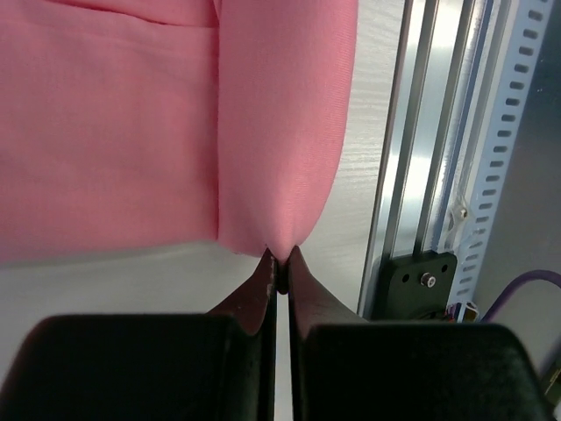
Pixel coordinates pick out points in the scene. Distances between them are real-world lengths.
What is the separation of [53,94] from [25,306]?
8.4 cm

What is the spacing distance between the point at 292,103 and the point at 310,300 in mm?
73

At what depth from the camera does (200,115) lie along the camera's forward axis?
0.144m

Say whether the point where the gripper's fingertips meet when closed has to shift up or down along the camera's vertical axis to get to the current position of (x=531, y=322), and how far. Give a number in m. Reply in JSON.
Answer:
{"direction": "down", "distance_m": 0.110}

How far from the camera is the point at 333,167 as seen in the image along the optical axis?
5.45 inches

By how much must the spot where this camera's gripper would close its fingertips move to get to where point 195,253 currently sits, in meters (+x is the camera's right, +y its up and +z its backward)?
(-0.041, -0.001, -0.015)

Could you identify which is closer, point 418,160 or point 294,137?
point 294,137

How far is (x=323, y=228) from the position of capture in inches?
7.83

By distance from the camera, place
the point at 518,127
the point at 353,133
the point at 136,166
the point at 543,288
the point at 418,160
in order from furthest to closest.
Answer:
1. the point at 543,288
2. the point at 518,127
3. the point at 418,160
4. the point at 353,133
5. the point at 136,166

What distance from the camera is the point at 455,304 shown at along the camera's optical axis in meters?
0.290

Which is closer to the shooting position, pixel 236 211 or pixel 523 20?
pixel 236 211

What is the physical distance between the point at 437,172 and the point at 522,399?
8.68 inches

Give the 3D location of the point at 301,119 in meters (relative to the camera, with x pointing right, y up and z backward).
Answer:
(0.006, 0.034, -0.128)

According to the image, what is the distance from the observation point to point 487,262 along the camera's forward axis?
0.974ft

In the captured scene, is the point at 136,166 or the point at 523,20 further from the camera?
the point at 523,20

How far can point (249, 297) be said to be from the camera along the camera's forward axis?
92 millimetres

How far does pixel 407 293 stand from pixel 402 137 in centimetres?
10.7

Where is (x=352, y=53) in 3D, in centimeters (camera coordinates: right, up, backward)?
(2.6, 6.0, -13.0)

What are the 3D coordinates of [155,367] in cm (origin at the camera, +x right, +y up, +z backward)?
(-1.2, -1.4, -3.1)

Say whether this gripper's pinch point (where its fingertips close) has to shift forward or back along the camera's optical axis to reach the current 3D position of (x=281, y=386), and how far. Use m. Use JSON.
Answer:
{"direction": "back", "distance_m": 0.031}

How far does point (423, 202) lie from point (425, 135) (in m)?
0.046

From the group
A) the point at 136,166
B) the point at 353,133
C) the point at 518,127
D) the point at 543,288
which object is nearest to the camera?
the point at 136,166

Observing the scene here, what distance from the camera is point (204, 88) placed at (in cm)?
14.1

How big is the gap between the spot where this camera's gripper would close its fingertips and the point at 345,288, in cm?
9.1

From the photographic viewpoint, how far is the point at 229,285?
179 mm

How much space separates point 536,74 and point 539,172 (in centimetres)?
9.0

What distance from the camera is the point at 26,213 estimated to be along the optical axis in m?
0.123
